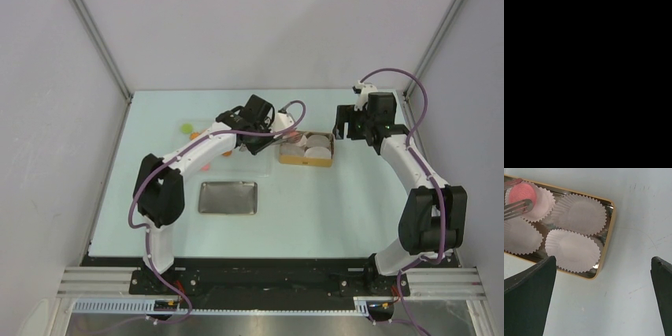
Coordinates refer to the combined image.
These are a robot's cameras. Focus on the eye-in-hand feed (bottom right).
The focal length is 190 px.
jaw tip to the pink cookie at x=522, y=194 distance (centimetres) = 21.0
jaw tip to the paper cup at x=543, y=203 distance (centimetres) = 18.3
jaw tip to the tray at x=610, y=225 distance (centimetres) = 13.0
